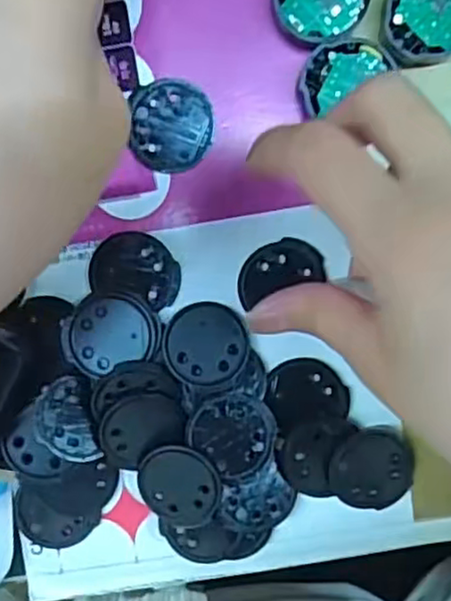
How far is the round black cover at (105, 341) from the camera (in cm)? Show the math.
Edges: (61, 335), (160, 335)
Real span: about 3.4 cm
Span in pixels = 160 - 61 = 99 px
Focal length: about 680 px
Depth = focal length * real span / span in pixels = 680 * 3.4 / 99 = 23.4 cm
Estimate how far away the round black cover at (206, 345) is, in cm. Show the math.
Edges: (162, 345), (250, 345)
Real span: about 3.0 cm
Span in pixels = 250 - 162 = 88 px
Depth = focal length * real span / span in pixels = 680 * 3.0 / 88 = 23.2 cm
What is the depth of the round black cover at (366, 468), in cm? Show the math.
Edges: (328, 469), (414, 469)
Real span: about 3.0 cm
Span in pixels = 414 - 328 = 86 px
Depth = focal length * real span / span in pixels = 680 * 3.0 / 86 = 23.7 cm
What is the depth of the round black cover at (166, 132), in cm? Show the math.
Edges: (171, 78), (171, 174)
Real span: about 3.2 cm
Span in pixels = 174 - 78 = 96 px
Depth = focal length * real span / span in pixels = 680 * 3.2 / 96 = 22.7 cm
